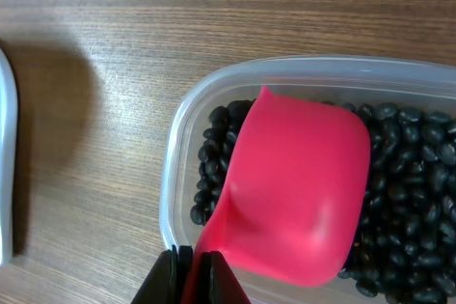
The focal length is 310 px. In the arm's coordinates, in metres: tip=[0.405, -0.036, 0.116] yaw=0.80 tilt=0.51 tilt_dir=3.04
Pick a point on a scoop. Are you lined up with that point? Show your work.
Scoop: pixel (280, 228)
Going straight down, the gripper lands at: (191, 266)
Error right in the picture ≈ 0.023 m
Error up in the picture ≈ 0.003 m
Picture right, in the arm's axes = (cos(yaw), sin(yaw)) = (cos(0.80), sin(0.80)) = (0.697, 0.717)
Picture up, in the arm's axes = (-sin(yaw), cos(yaw)) = (-0.717, 0.697)
Move = error right × picture right + error up × picture up = 0.023 × (0.697, 0.717) + 0.003 × (-0.717, 0.697) = (0.014, 0.019) m
Target = tip + move = (0.405, -0.036) + (0.014, 0.019) = (0.419, -0.017) m
Length of the move = √(0.014² + 0.019²) = 0.024 m
Lined up (within 0.02 m)? 0.024 ≥ 0.02, so no
